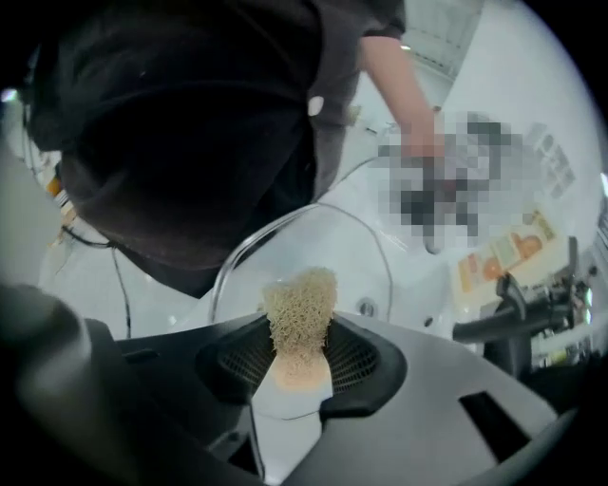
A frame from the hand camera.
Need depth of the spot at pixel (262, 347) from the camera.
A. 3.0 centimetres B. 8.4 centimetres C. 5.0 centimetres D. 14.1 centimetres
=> B
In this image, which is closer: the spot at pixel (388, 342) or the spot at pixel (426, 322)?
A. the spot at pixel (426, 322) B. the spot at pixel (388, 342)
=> B
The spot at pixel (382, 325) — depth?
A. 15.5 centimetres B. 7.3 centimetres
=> B
